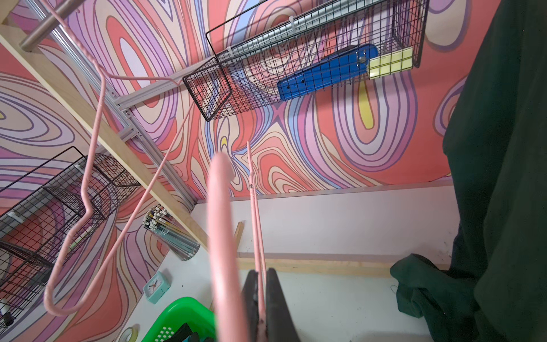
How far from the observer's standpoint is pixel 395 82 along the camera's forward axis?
438 mm

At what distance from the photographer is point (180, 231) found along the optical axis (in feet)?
1.986

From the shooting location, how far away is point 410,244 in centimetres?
43.9

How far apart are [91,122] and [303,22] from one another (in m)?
0.399

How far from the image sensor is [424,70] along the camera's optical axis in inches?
16.10

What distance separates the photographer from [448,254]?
400mm

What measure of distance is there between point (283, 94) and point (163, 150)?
0.615m

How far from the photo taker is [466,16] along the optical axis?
343 millimetres

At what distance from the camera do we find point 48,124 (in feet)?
1.647

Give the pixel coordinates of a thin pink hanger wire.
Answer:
(255, 225)

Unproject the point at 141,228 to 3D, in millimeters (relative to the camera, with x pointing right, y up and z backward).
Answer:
(-447, -195, -695)

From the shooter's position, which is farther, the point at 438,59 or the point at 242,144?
the point at 242,144

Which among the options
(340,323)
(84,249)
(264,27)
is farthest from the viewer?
(84,249)

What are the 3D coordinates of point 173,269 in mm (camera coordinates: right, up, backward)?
(-303, -308, -640)

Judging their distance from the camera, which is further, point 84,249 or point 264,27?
point 84,249

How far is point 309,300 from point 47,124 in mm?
778

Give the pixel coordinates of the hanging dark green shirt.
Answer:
(503, 178)

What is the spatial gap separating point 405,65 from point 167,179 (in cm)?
82.9

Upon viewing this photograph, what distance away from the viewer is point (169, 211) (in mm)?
394
